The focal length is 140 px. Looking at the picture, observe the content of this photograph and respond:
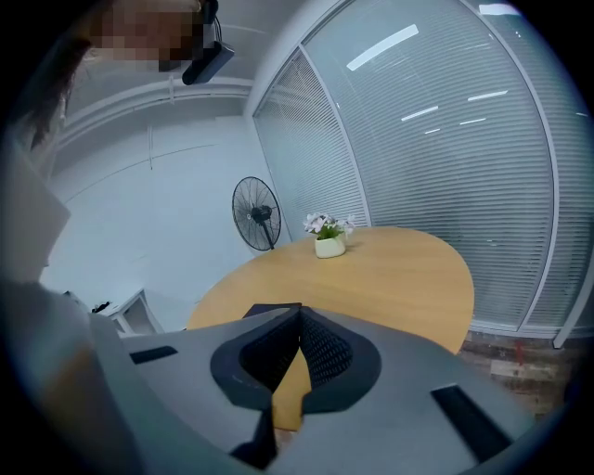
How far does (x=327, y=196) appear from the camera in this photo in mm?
1109

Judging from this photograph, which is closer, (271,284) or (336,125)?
(271,284)

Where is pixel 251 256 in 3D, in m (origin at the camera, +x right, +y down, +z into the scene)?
(-0.624, 0.253, 1.705)

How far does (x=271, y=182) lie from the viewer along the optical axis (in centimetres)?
166.4

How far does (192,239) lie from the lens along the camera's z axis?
4.399ft

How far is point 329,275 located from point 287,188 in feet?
4.124

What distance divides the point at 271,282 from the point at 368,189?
0.792 m

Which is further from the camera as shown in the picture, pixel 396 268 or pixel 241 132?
pixel 241 132

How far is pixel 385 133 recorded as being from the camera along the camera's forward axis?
606mm

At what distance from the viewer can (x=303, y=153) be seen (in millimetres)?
1129

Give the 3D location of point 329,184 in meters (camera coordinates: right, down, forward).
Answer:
(0.230, -0.410, 1.045)

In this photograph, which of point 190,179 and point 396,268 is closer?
point 396,268

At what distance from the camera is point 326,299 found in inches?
12.59

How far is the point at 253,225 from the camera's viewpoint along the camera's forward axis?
1.429 metres

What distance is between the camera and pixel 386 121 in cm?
57.0

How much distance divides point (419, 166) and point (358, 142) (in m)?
0.391

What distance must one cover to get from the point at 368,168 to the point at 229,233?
1539 mm

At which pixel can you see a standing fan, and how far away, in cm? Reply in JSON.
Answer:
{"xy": [257, 213], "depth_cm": 139.2}
